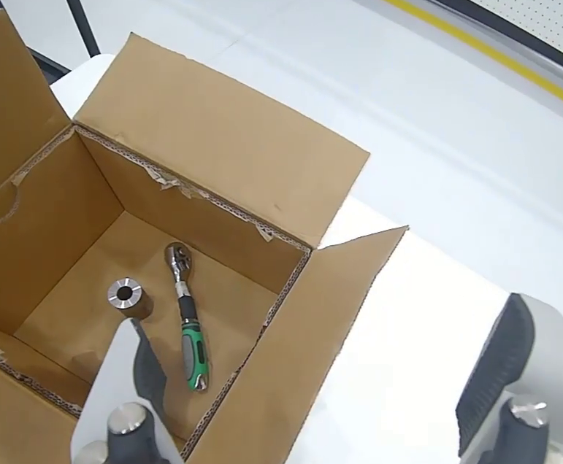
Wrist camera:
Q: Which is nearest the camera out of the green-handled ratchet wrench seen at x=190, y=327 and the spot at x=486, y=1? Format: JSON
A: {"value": "green-handled ratchet wrench seen at x=190, y=327"}
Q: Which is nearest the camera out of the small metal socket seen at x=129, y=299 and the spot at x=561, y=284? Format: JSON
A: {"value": "small metal socket seen at x=129, y=299"}
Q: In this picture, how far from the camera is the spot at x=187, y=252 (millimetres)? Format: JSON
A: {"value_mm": 498}
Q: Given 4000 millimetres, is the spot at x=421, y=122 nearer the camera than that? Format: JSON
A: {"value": true}
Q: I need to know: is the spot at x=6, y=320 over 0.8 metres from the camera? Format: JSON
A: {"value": false}
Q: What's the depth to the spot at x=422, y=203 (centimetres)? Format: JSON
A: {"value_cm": 131.3}
